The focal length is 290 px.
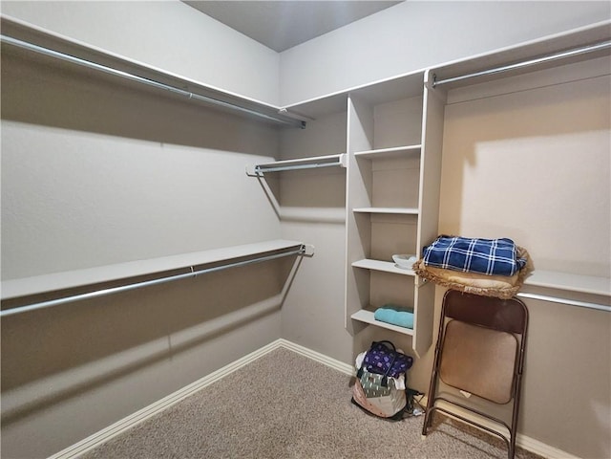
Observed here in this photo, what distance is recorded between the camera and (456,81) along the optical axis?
1.53m

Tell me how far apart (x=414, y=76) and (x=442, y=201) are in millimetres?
748

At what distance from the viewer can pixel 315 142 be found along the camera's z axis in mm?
2393

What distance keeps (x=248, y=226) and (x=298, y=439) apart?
1525 millimetres

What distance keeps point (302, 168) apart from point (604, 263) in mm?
1869

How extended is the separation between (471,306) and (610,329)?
1.93 ft

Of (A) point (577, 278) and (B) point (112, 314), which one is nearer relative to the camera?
(A) point (577, 278)

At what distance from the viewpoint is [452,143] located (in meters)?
1.75

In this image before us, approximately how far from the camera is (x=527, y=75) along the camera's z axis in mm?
1499

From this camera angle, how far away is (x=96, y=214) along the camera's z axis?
1.60m

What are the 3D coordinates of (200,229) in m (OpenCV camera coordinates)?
(-0.76, 0.00, 2.09)

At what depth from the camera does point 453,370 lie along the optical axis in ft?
5.66

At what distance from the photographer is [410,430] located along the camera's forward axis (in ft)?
5.74

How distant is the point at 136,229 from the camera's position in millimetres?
1754

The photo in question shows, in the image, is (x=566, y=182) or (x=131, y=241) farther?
(x=131, y=241)

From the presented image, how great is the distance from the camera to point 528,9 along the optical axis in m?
1.46

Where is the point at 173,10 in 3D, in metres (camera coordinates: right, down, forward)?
(-0.83, -1.38, 1.81)

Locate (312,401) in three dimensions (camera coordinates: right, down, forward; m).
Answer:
(0.05, 1.20, 2.01)

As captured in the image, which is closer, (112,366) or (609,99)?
(609,99)

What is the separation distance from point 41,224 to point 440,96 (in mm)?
2237

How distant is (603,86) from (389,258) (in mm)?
1380
